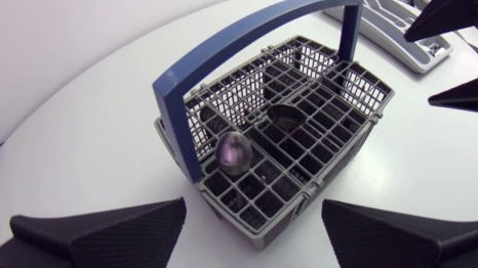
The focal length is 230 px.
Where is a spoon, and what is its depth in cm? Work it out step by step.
Pixel: (236, 151)
Edges: (234, 131), (234, 175)
Apparent size = 175 − 131 = 44 px
True size ≈ 3.3 cm
Depth = focal length × true size / apparent size = 230 × 3.3 / 44 = 17.2 cm
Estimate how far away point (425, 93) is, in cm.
38.2
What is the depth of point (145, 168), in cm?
32.3
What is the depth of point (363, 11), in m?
0.503
